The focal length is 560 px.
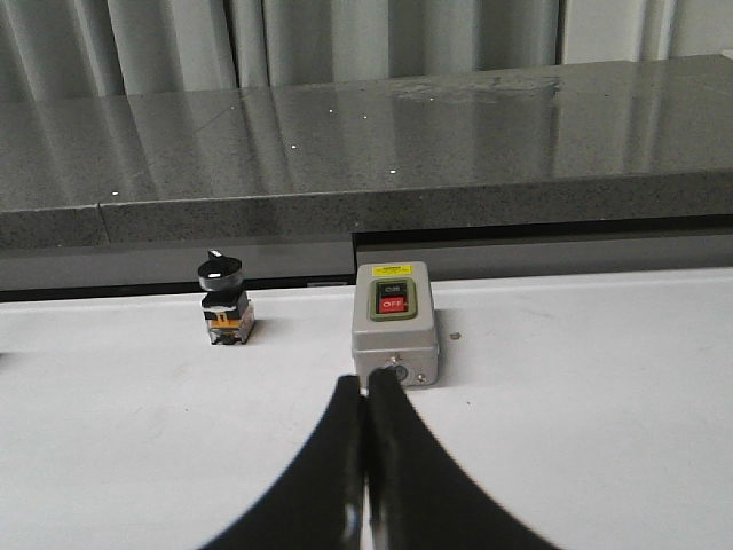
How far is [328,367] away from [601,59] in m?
0.857

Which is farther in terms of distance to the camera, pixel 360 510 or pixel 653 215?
pixel 653 215

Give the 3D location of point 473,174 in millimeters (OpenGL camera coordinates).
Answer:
(99, 78, -504)

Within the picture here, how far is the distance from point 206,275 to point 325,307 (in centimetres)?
11.5

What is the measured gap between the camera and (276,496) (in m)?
0.071

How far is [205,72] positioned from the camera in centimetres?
104.9

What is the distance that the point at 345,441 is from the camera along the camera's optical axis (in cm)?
8.5

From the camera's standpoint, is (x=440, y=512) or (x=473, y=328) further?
(x=473, y=328)

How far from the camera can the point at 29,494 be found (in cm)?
33.6

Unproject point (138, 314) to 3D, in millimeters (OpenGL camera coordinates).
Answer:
(-205, -48, -517)

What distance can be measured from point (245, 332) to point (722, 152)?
44.3cm

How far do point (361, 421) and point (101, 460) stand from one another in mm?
328

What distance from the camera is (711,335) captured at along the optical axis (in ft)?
1.393

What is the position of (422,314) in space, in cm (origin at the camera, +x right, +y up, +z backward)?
(4.1, -3.6, -38.7)

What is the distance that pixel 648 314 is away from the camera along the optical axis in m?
0.455

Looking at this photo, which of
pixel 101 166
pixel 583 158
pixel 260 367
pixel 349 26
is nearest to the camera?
pixel 260 367

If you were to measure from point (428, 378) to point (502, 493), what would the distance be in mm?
96

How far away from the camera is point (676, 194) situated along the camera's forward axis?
1.540 ft

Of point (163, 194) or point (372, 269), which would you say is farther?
point (163, 194)

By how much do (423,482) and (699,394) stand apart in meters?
0.367

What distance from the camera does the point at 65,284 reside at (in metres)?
0.555

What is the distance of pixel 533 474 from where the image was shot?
12.62 inches

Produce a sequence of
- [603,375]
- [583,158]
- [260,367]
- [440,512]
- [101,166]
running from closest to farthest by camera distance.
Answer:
[440,512], [603,375], [260,367], [583,158], [101,166]
